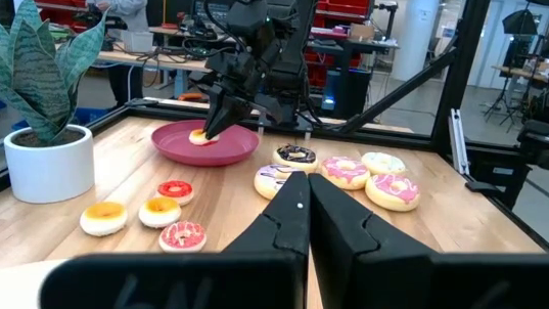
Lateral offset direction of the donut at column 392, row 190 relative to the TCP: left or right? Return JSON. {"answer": "right"}
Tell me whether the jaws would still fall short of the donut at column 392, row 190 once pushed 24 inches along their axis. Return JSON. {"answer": false}
